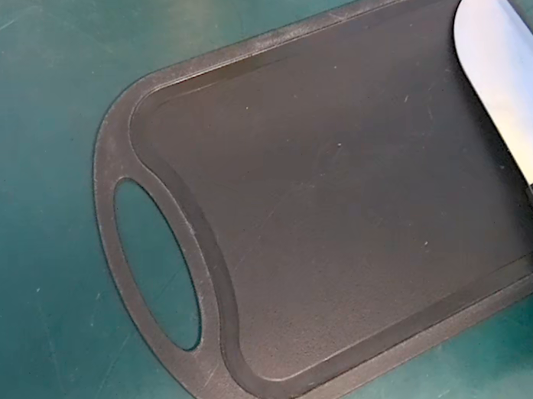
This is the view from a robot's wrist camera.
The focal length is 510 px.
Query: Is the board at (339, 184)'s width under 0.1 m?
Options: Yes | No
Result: No
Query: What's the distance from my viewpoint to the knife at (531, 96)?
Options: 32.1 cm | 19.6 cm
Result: 32.1 cm
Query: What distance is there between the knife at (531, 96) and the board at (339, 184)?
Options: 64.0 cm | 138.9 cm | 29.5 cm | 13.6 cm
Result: 13.6 cm
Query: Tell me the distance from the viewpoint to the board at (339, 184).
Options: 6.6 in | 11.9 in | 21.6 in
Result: 11.9 in
